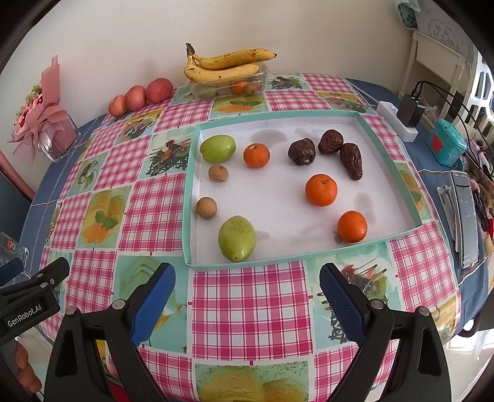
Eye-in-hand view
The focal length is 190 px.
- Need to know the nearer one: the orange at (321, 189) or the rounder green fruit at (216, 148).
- The orange
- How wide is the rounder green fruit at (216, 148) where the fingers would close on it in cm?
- 4.8 cm
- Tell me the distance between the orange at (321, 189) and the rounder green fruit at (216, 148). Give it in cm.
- 14.4 cm
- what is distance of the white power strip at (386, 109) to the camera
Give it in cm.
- 29.0 cm
